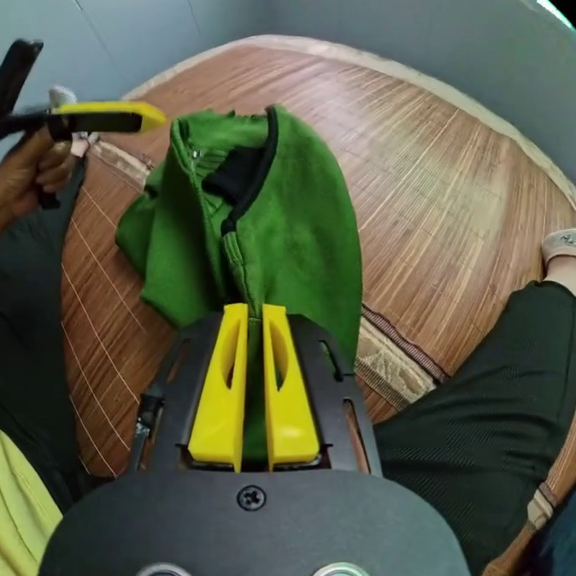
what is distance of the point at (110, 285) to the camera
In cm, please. I'd say 31.8 cm.
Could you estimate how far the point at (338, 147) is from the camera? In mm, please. Estimated at 418 mm.
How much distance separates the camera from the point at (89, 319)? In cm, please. About 30.2 cm from the camera.
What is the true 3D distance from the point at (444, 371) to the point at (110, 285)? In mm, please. I get 493 mm.
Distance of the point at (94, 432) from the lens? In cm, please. It's about 22.8 cm away.
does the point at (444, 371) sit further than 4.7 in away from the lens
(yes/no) yes
